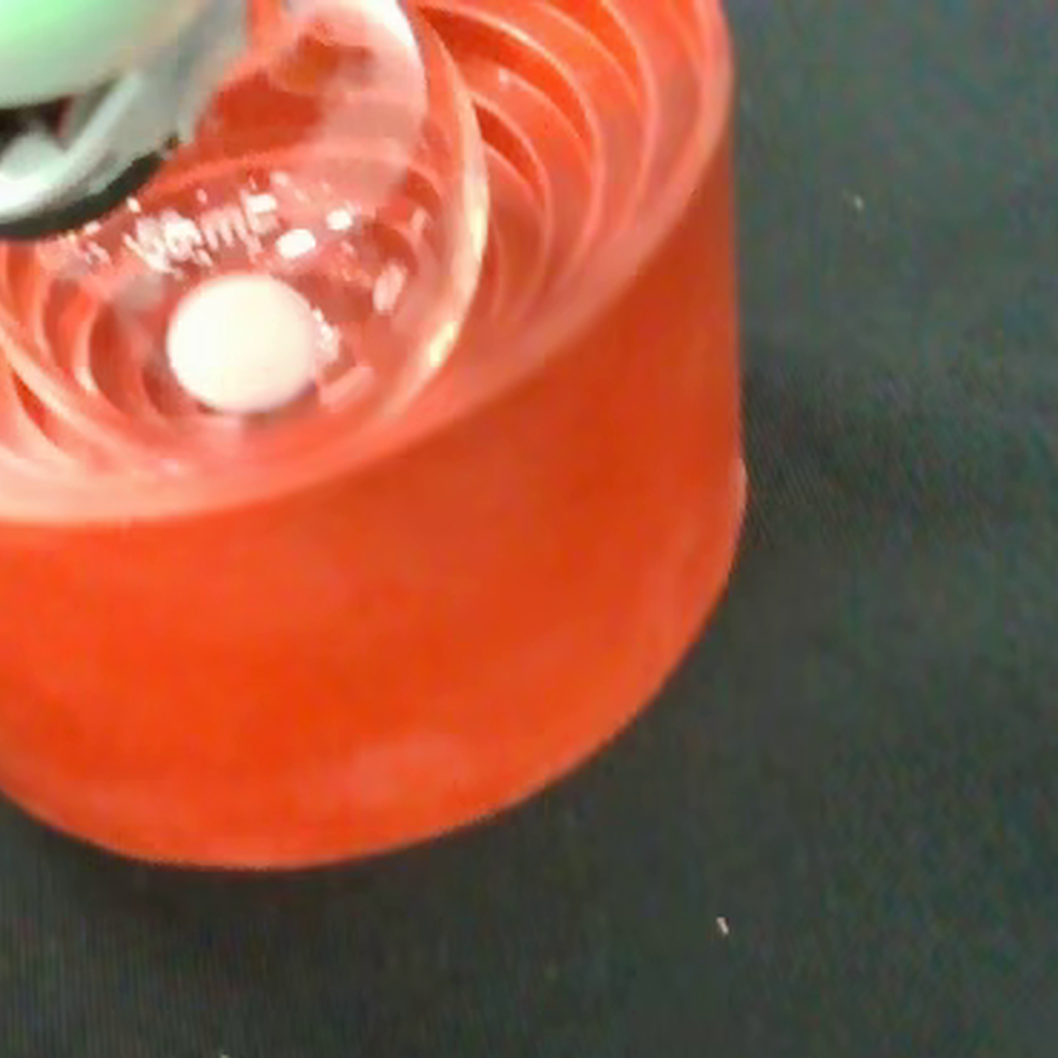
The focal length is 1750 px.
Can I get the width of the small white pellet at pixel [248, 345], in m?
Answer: 0.013
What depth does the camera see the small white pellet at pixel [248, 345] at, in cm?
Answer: 15.0
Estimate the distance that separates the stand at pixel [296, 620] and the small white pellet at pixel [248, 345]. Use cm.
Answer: 2.6
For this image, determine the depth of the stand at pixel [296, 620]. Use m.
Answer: 0.141
